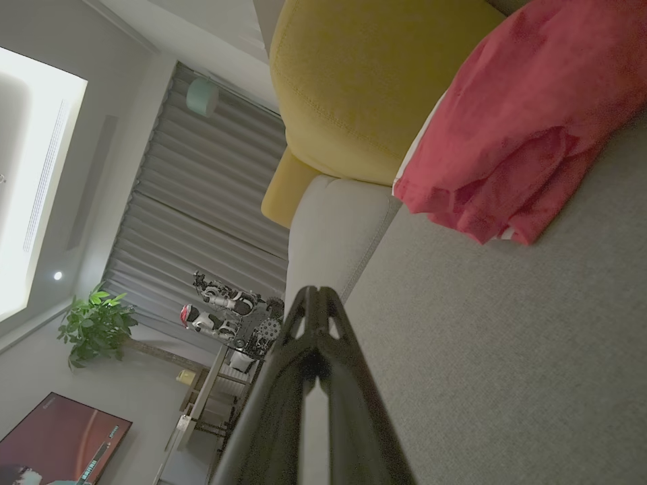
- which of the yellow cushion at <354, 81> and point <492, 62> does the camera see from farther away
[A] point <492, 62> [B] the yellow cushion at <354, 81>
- B
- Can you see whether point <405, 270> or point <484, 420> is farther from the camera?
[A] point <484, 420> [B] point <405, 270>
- B
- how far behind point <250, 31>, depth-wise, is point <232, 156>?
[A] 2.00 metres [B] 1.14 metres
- A
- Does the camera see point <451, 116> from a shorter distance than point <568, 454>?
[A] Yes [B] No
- B
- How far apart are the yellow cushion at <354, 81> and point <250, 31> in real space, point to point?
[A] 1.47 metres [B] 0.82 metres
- A
